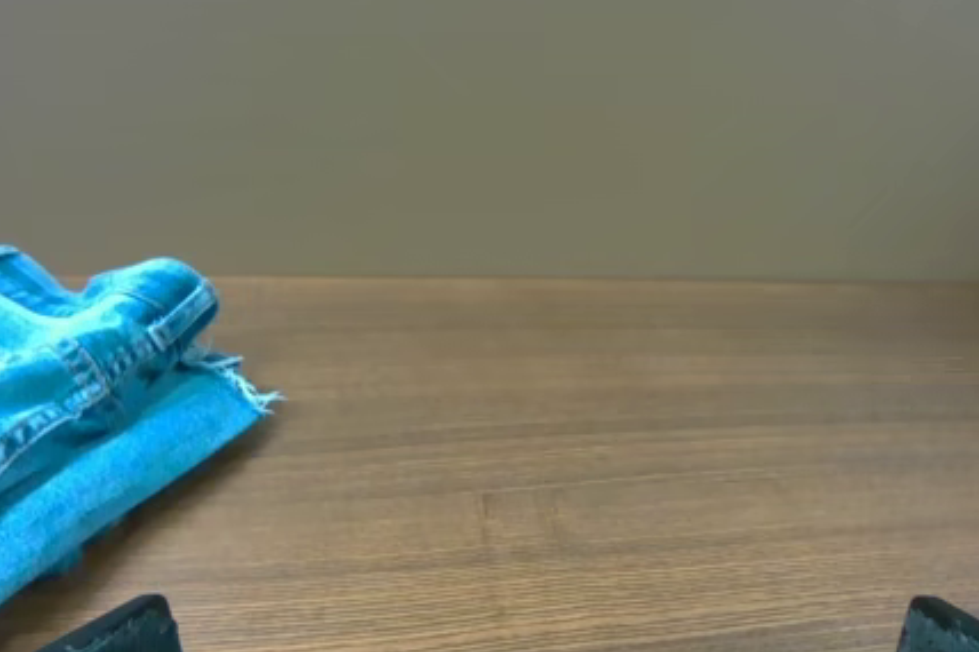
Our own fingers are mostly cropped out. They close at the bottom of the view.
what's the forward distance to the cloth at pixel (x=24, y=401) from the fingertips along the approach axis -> about 0.208 metres
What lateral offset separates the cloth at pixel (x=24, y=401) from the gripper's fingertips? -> left 0.225 metres
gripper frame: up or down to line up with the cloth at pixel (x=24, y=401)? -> down
